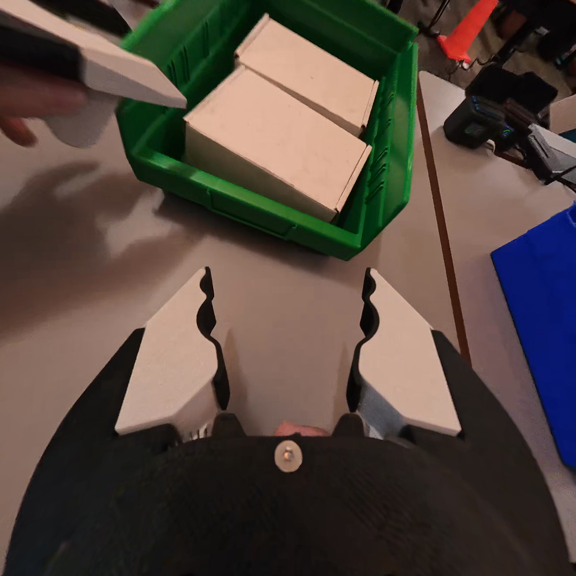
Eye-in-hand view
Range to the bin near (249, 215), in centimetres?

21.2cm.

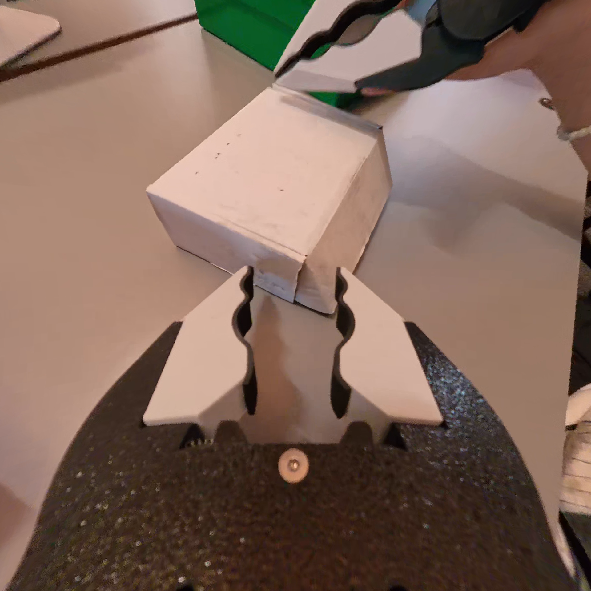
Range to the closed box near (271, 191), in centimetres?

15.6cm.

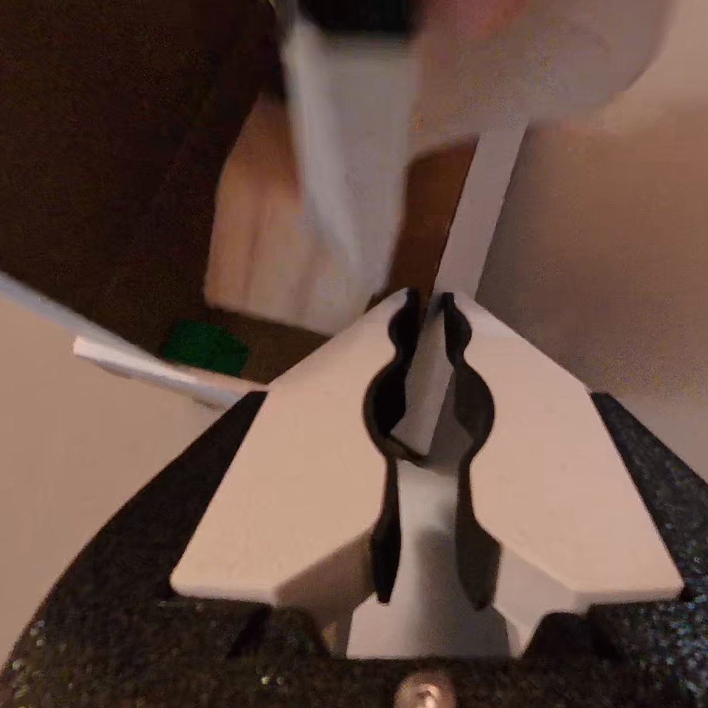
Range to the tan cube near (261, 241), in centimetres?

14.8cm.

